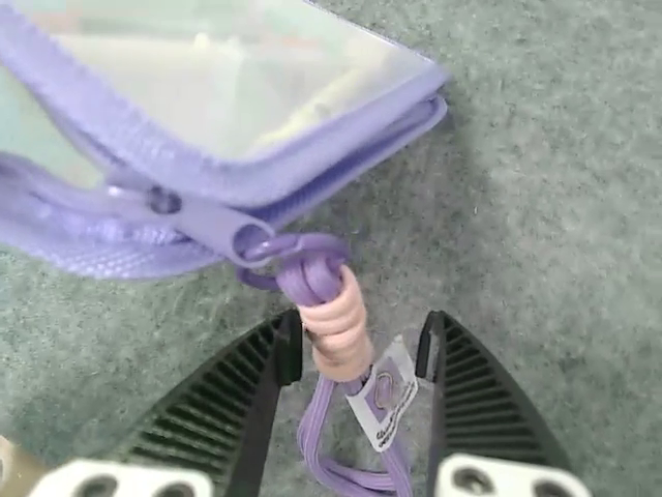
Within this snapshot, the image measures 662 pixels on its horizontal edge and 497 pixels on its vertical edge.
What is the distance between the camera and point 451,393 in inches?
3.91

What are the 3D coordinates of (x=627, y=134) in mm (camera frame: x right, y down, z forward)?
(139, -56, 226)

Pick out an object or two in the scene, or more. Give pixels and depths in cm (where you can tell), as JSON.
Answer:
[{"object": "pink bead", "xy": [340, 325], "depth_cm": 12.3}, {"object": "purple pull cord", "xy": [310, 271]}, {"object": "small tag", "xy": [381, 399], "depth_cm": 15.2}, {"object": "zip slider", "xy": [197, 217], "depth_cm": 9.7}]

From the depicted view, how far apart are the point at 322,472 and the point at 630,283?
155mm

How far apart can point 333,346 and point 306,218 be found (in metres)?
0.113

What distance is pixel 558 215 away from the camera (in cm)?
21.7

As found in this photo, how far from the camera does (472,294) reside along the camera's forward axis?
21.0 cm

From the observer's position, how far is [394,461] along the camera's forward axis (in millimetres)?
188

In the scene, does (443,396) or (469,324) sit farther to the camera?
(469,324)

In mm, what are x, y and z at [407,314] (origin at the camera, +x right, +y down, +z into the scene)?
(30, 29, 210)

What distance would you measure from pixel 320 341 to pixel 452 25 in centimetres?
20.7

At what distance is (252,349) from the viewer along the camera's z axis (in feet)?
0.379

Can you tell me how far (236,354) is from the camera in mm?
113

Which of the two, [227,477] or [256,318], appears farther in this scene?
[256,318]

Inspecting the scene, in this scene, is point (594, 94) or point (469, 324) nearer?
point (469, 324)

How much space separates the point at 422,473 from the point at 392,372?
6.2 centimetres

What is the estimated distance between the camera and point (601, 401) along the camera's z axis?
0.191m

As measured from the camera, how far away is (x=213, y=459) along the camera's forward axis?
0.273 feet
